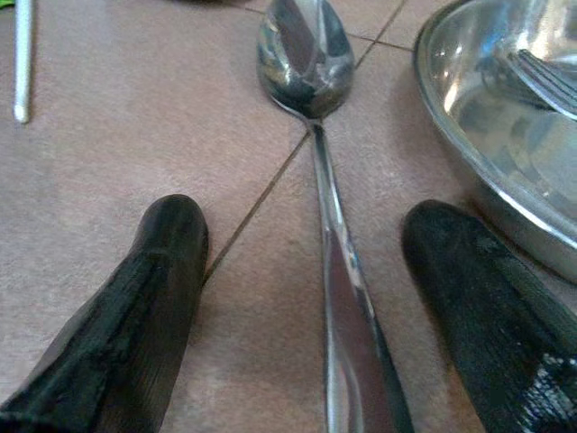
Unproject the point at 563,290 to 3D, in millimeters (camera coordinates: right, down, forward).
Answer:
(70, 19, 92)

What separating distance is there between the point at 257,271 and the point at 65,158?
8.5 centimetres

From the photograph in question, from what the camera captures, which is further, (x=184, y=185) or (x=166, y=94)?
(x=166, y=94)

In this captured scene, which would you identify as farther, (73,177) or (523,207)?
(73,177)

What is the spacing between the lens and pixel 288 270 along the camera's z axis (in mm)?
103

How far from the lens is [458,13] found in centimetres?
12.6

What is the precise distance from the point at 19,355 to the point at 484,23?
0.591ft

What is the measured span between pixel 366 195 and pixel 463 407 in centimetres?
6.4

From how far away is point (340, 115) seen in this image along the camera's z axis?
0.459 ft

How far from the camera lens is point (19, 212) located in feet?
0.38

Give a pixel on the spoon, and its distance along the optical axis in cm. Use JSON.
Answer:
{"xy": [311, 108], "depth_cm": 13.4}

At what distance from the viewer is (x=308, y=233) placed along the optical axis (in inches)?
4.33

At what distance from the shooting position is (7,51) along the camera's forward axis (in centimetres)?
16.8

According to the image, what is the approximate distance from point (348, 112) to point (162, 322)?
0.10 m

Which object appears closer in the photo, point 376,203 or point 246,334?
point 246,334

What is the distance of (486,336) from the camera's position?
0.07 metres

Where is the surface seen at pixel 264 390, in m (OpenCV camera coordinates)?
(-0.006, 0.041, 0.084)

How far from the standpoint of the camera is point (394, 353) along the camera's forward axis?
0.09 metres
